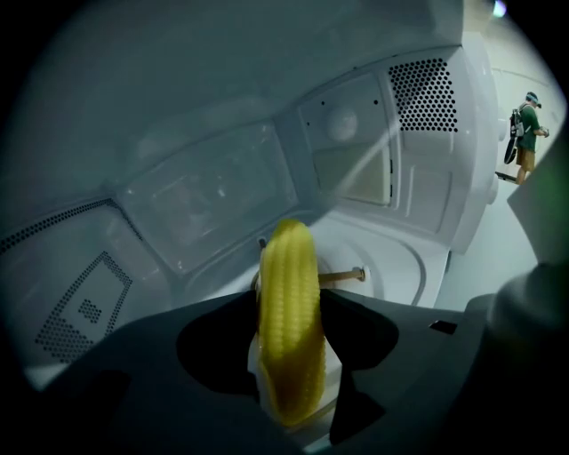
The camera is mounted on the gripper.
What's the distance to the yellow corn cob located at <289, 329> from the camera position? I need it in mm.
approx. 70 millimeters
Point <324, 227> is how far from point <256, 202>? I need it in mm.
approx. 127 millimeters
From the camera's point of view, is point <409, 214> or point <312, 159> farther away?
point <312, 159>
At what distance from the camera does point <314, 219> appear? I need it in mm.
approx. 228 millimeters
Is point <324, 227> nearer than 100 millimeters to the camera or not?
no
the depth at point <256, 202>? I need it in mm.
approx. 238 millimeters
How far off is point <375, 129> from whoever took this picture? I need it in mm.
approx. 96 millimeters
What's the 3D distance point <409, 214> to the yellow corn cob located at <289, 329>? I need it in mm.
approx. 156 millimeters
